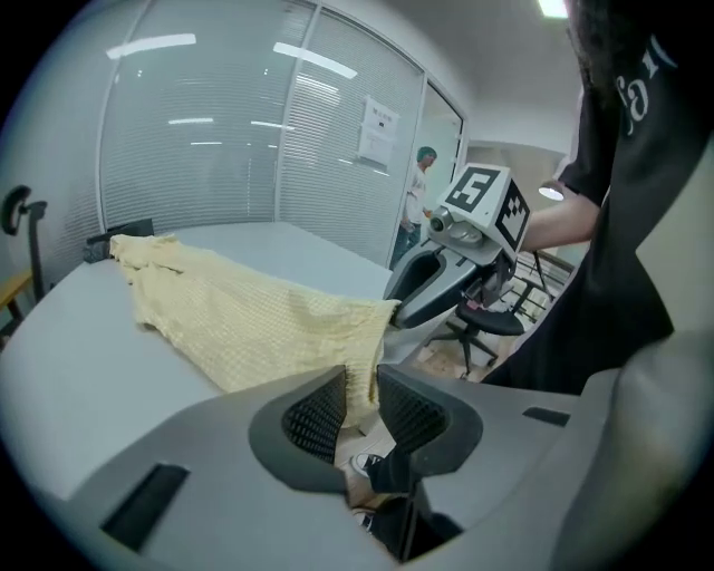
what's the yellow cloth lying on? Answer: It's lying on the white table, with one end held up by the grippers.
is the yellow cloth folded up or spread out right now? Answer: Spread out
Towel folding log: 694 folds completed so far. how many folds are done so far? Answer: 694 folds
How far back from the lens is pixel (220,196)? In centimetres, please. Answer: Somewhere near 69.8cm.
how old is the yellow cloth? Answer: Can't tell the cloth's age from a photo.
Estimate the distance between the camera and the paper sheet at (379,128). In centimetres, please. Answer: 99.7cm or so.
